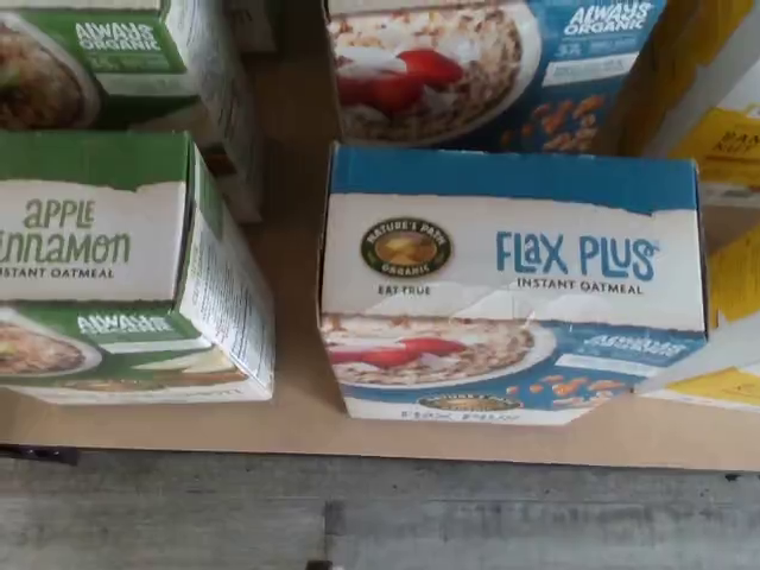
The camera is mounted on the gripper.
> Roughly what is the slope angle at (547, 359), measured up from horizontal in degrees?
85
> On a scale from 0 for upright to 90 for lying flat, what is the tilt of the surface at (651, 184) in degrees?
87
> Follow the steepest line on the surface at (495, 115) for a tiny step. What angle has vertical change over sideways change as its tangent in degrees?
84
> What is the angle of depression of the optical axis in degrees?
74
